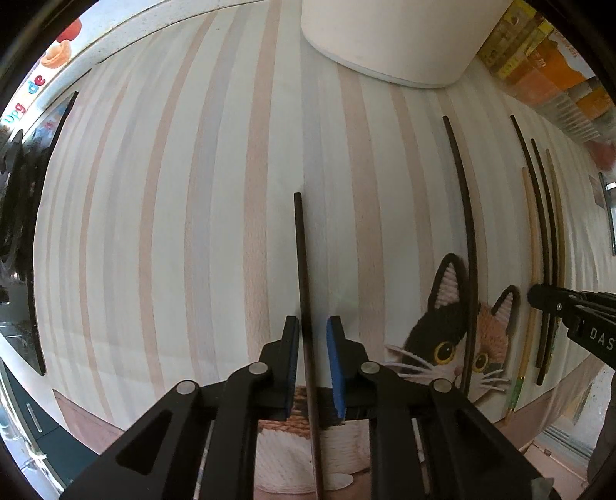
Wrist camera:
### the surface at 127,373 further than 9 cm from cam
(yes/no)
yes

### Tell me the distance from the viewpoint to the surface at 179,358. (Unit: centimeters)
12.4 cm

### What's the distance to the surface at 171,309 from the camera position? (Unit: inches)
4.9 in

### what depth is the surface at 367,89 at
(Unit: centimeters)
13.4 cm

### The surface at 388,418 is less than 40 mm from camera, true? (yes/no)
no

